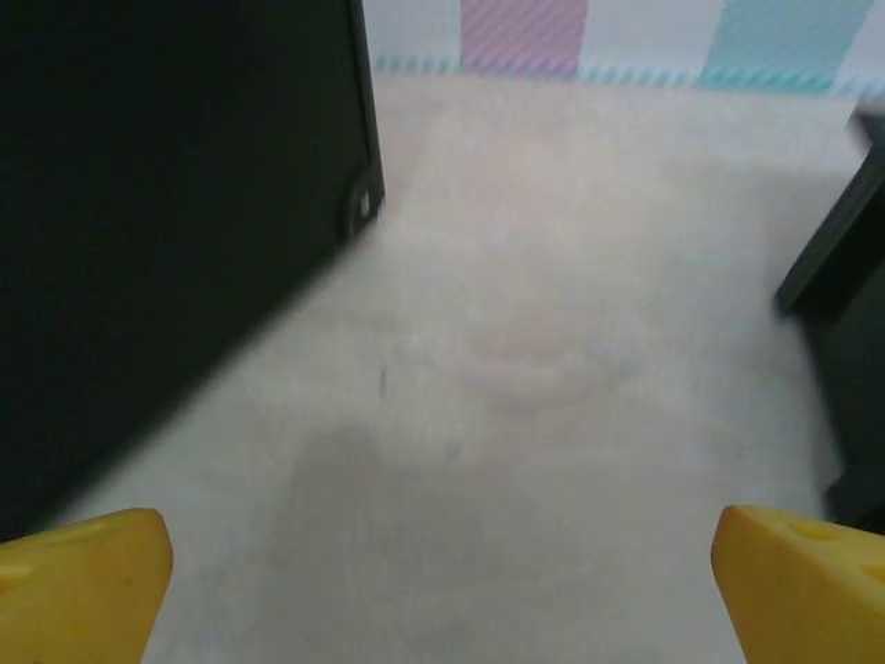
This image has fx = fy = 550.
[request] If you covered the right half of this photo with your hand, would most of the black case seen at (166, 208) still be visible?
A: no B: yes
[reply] B
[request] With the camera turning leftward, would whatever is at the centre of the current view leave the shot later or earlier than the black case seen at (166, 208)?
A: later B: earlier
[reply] B
